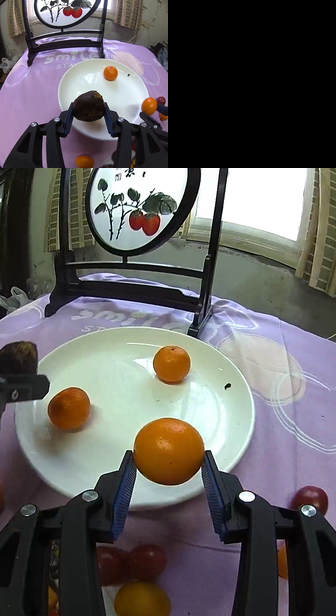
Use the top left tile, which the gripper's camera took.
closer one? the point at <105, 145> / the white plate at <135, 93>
point at <105, 145>
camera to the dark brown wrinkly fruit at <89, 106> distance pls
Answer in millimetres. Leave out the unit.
90
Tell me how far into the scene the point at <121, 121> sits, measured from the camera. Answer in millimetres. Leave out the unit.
68
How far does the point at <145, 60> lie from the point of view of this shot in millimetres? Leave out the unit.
321
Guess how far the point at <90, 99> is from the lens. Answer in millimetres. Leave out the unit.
92
